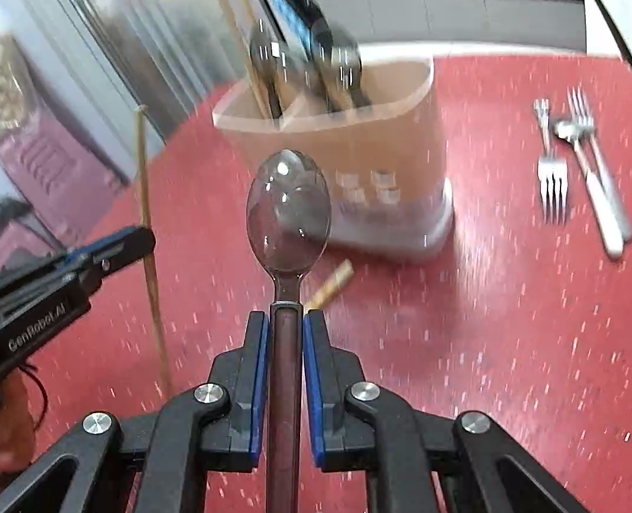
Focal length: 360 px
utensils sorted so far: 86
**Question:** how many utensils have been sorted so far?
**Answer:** 86 utensils

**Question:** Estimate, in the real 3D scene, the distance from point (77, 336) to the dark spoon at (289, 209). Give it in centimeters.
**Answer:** The Euclidean distance from point (77, 336) to the dark spoon at (289, 209) measures 36.9 cm.

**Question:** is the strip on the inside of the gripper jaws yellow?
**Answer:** no, it's blue

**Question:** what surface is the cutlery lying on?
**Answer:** It's on a shiny red tabletop with small pale flecks.

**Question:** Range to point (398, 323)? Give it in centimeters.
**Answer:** In this image, the depth of point (398, 323) is roughly 25.0 cm.

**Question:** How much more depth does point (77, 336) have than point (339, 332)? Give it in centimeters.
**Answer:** Point (77, 336) is farther from the camera than point (339, 332) by 9.2 cm.

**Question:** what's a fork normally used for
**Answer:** It's for picking up food and eating it.

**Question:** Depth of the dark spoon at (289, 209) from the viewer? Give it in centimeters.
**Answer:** The camera is separated from the dark spoon at (289, 209) by 12.9 cm.

